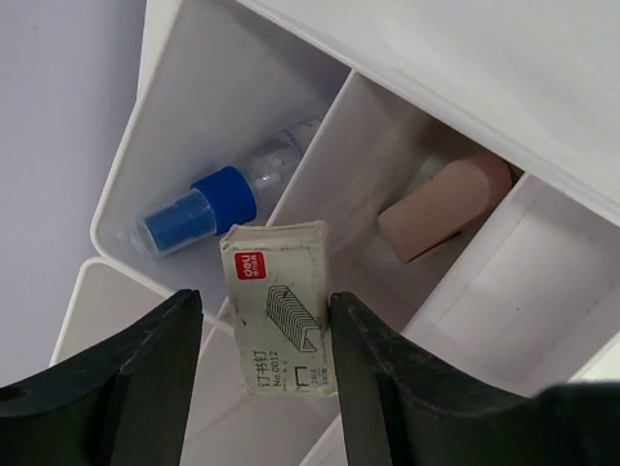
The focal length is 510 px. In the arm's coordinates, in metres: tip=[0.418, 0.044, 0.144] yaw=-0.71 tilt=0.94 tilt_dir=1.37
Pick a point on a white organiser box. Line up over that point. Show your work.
White organiser box: pixel (522, 301)
Where the gripper would land: (261, 299)
Gap right in the image ≈ 0.055 m
Gap up in the image ≈ -0.017 m
Image right, in the arm's axes = (cos(yaw), sin(yaw)) = (cos(-0.71), sin(-0.71)) = (0.758, -0.652)
Image up, in the arm's axes = (-sin(yaw), cos(yaw)) = (0.652, 0.758)
Move = gap right × image right + gap up × image up = 0.055 × (0.758, -0.652) + (-0.017) × (0.652, 0.758) = (0.031, -0.049) m
Target = tip + move = (0.418, 0.044) + (0.031, -0.049) = (0.449, -0.005) m
Length of the move = √(0.031² + (-0.049)²) = 0.058 m
Lined up already (within 0.02 m)? 0.058 ≥ 0.02, so no
